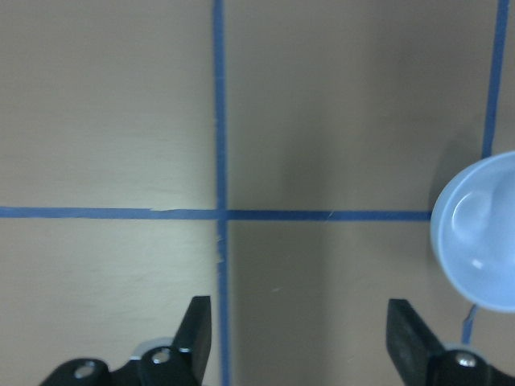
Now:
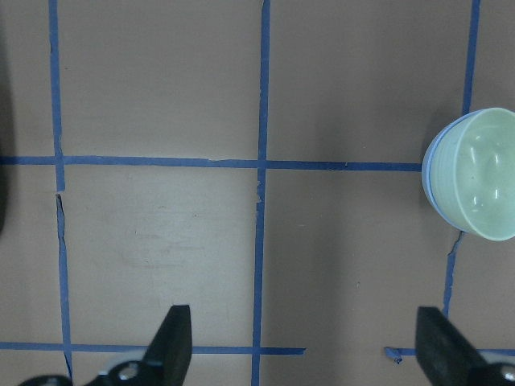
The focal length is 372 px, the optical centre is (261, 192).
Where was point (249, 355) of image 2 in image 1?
out of view
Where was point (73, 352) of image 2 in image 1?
out of view
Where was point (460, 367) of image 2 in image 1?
on the gripper
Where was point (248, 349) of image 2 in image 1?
out of view
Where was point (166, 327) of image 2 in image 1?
on the gripper
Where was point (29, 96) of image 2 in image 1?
out of view
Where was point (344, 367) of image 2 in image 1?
out of view
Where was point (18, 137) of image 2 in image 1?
out of view
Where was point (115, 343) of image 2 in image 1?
out of view
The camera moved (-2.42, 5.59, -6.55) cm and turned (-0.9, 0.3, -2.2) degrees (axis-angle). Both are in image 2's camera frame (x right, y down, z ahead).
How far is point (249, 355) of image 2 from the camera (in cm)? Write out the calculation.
Same point in image 1: out of view, so can't triangulate
Depth ≈ 49.1 cm
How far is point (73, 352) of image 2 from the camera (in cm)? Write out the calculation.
Same point in image 1: out of view, so can't triangulate
Depth ≈ 49.0 cm
